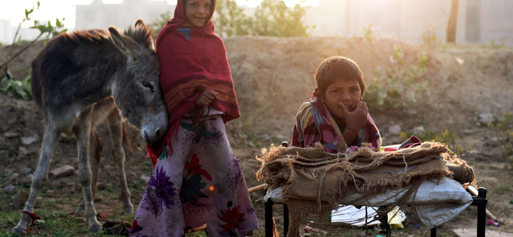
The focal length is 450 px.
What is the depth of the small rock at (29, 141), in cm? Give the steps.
Edge pixels: (21, 140), (36, 139)
Real span ≈ 21.2 cm
Span in the image = √((36 − 21)² + (140 − 139)²) = 15 px
Distance = focal length × real span / span in the image = 450 × 21.2 / 15 = 636.0 cm
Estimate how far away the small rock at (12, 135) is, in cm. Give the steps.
Edge pixels: (3, 134), (19, 134)
Real span ≈ 22.9 cm
Span in the image = 19 − 3 = 16 px
Distance = focal length × real span / span in the image = 450 × 22.9 / 16 = 644.1 cm
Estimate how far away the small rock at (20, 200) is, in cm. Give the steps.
Edge pixels: (25, 190), (15, 208)
Real span ≈ 21.2 cm
Span in the image = √((25 − 15)² + (208 − 190)²) = 21 px
Distance = focal length × real span / span in the image = 450 × 21.2 / 21 = 454.3 cm
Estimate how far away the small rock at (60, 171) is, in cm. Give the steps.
Edge pixels: (50, 176), (74, 167)
Real span ≈ 31.1 cm
Span in the image = √((74 − 50)² + (176 − 167)²) = 26 px
Distance = focal length × real span / span in the image = 450 × 31.1 / 26 = 538.3 cm
